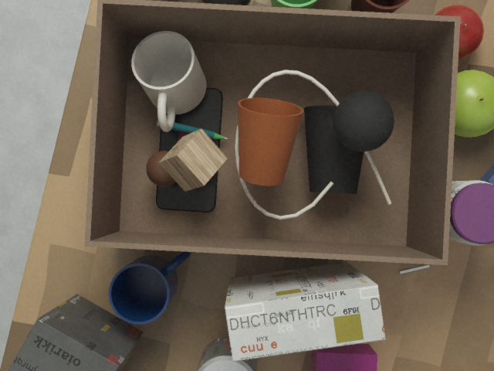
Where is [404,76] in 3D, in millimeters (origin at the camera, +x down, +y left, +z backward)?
(-140, -203, -896)

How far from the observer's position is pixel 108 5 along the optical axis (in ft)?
2.42

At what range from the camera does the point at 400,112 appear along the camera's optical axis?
2.940 ft

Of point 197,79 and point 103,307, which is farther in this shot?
point 103,307

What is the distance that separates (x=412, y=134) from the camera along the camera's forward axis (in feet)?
2.93

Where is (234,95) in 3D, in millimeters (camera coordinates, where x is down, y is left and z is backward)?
(-116, 16, -896)

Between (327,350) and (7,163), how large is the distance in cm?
95.7

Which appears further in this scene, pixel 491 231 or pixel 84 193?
pixel 84 193

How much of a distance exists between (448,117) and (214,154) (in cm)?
25.9

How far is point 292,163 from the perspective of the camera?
0.90m

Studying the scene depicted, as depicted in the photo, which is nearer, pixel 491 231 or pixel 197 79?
pixel 491 231

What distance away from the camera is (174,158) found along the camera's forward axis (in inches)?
30.63

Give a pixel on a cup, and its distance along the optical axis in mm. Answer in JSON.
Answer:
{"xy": [329, 154], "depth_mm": 823}

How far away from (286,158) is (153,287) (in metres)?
0.26

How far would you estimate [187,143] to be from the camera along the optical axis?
782mm

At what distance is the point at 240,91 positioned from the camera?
0.90 meters

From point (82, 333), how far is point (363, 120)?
1.247 feet

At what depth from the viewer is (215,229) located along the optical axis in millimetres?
896
